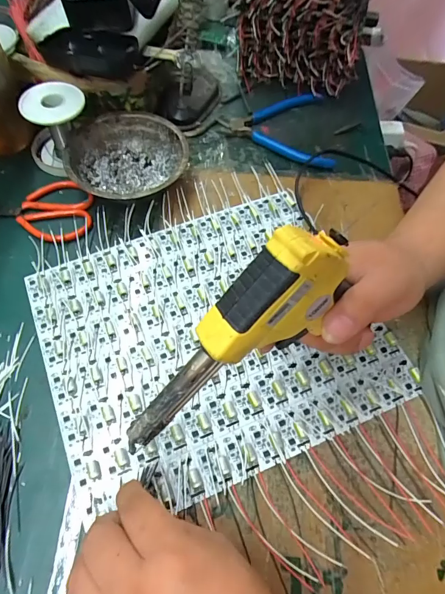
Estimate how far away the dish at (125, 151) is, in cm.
39.4
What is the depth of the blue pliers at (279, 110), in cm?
44.5
